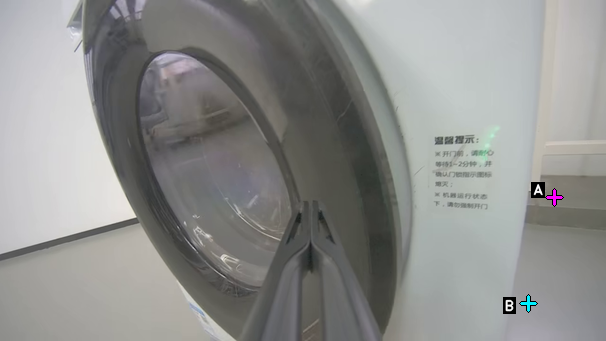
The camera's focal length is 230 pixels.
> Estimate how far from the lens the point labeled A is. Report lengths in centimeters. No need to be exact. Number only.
77
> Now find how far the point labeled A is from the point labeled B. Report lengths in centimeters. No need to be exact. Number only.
49
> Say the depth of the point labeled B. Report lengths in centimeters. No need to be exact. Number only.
52
